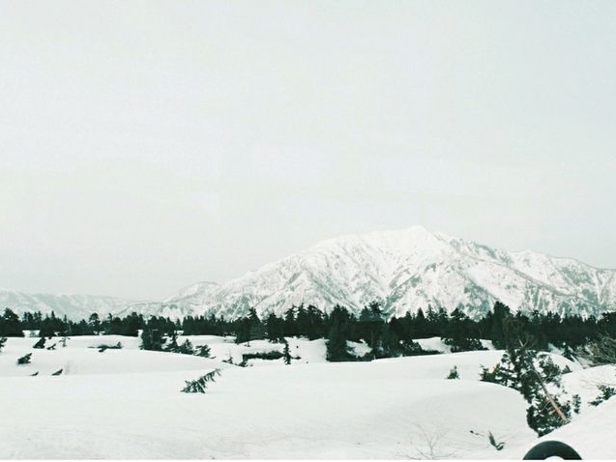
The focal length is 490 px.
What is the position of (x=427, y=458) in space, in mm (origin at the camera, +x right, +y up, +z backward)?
(4709, -8949, -19165)

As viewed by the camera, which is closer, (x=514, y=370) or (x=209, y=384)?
(x=209, y=384)

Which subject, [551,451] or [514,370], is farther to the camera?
[514,370]

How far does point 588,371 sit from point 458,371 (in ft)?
52.2

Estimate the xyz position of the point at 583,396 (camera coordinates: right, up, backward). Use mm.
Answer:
(28615, -17234, -50656)

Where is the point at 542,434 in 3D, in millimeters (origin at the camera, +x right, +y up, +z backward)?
(13010, -11325, -27125)

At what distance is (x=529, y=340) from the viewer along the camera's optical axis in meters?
38.3

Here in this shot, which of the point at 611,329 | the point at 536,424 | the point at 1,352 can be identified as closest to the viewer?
the point at 536,424

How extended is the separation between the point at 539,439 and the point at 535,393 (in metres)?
16.4

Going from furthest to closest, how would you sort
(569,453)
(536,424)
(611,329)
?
(611,329) → (536,424) → (569,453)

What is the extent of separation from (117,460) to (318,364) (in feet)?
146

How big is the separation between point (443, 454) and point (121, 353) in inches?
2016

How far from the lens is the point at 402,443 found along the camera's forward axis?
21556 millimetres

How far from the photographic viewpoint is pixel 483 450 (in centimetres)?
2336

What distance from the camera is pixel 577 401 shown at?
42068 mm

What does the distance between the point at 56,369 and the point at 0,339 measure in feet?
33.8

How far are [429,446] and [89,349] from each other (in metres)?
56.5

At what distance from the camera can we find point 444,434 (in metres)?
24.7

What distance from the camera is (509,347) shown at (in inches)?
1493

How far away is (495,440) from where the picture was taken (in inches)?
1042

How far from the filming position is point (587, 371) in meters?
59.6

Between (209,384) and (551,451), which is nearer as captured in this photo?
(551,451)

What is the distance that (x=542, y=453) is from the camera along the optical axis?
538 centimetres
